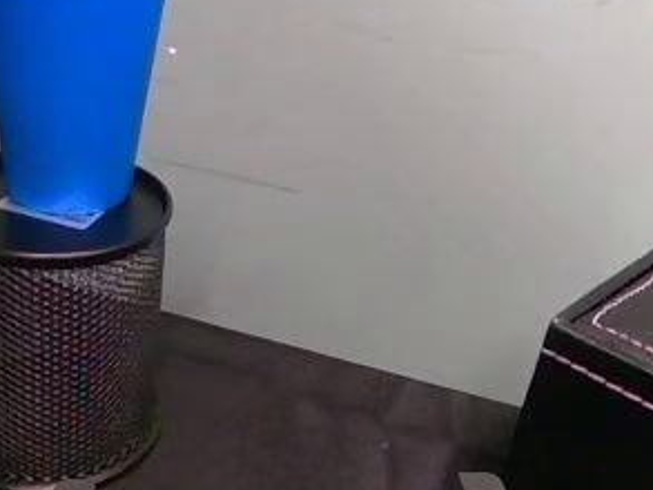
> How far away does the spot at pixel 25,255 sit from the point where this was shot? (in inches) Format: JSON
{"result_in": 10.0}
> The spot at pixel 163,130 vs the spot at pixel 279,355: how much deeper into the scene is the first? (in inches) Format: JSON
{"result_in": 10.7}
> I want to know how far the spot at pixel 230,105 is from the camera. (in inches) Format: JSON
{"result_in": 25.4}
